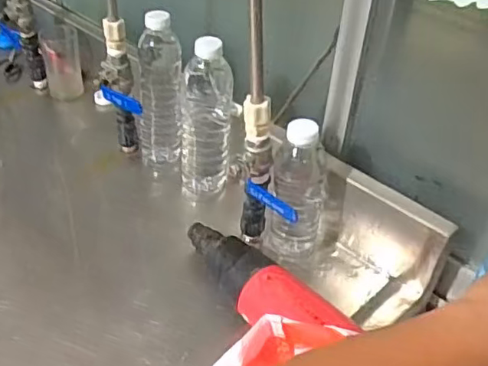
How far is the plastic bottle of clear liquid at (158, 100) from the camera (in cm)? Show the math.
Opposite edges: (159, 10), (158, 171)
True span ≈ 21.7 cm
Apparent span = √((159 - 158)² + (171 - 10)²) = 161 px
Focal length ≈ 570 px
Depth = focal length · true span / apparent span = 570 · 21.7 / 161 = 76.8 cm
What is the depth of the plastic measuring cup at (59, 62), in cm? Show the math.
Opposite edges: (56, 24), (67, 100)
True span ≈ 12.9 cm
Apparent span = √((67 - 56)² + (100 - 24)²) = 77 px
Depth = focal length · true span / apparent span = 570 · 12.9 / 77 = 95.5 cm
